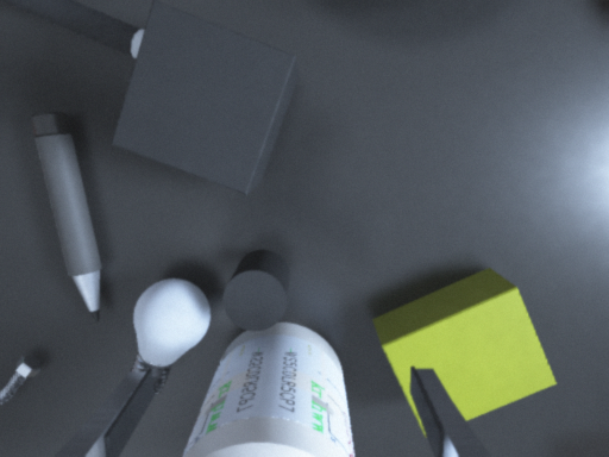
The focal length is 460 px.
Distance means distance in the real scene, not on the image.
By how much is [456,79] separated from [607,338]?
0.146 m

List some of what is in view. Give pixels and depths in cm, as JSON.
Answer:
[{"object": "bolt", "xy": [19, 377], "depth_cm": 22.4}, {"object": "marker", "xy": [69, 204], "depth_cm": 20.2}, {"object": "cylinder", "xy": [257, 290], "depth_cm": 18.5}, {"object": "bulb", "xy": [168, 326], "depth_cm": 19.2}, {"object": "block", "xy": [468, 344], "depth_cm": 19.5}]

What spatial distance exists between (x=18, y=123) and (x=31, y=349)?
109 mm

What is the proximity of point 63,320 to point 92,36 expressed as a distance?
0.435 feet

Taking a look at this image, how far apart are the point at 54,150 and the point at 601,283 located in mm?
256

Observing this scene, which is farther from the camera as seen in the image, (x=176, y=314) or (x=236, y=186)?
(x=176, y=314)

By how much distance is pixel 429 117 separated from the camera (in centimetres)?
20.7

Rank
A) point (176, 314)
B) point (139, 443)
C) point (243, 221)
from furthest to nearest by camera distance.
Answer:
1. point (139, 443)
2. point (243, 221)
3. point (176, 314)

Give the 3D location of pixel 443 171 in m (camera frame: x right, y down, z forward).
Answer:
(0.063, -0.026, 0.211)

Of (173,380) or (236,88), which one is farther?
(173,380)

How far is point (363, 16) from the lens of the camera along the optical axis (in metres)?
0.199

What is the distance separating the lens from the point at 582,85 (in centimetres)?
20.3

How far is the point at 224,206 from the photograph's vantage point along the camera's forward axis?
215 millimetres

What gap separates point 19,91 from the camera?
20.6 cm

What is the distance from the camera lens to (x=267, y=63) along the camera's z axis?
0.155 metres

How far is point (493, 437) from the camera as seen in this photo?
0.236 meters

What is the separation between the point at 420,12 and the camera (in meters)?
0.198

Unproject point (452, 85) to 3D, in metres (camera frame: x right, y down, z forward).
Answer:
(0.065, -0.063, 0.204)
